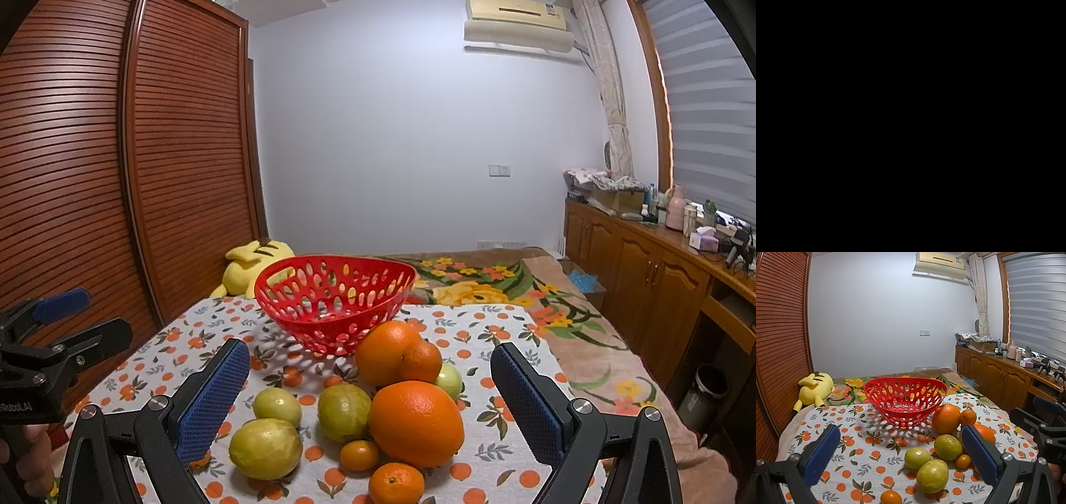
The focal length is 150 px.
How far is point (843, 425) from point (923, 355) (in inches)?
85.06

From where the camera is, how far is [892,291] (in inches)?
76.68

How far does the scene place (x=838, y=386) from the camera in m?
1.272

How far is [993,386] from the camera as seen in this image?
1.657 meters

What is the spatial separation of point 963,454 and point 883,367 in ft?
7.130

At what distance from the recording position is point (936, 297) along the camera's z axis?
7.007 ft

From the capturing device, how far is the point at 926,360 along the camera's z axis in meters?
2.493

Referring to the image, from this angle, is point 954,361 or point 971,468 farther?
point 954,361

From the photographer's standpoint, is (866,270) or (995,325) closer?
(866,270)

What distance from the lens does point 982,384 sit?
6.185 feet

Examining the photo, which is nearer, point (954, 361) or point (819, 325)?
point (819, 325)

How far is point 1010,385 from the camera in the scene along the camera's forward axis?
1360 millimetres

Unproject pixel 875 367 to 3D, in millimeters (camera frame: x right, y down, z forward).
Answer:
(-588, -179, 2309)

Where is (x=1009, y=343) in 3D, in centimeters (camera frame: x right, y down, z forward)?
(132.7, -48.2, 158.2)

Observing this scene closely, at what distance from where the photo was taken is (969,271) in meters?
1.975

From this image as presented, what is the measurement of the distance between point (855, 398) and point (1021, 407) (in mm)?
1659

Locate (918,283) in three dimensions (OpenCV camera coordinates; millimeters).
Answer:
(148, -1532, 1992)

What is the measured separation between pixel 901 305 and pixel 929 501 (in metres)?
2.325

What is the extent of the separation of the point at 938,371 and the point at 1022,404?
1.083 meters

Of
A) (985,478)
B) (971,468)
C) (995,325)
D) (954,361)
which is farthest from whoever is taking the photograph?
(954,361)

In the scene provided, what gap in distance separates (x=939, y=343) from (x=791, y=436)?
94.17 inches

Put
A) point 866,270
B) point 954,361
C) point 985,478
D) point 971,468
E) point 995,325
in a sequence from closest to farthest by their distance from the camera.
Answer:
point 985,478
point 971,468
point 866,270
point 995,325
point 954,361

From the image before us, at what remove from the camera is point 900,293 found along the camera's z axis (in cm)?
199.2
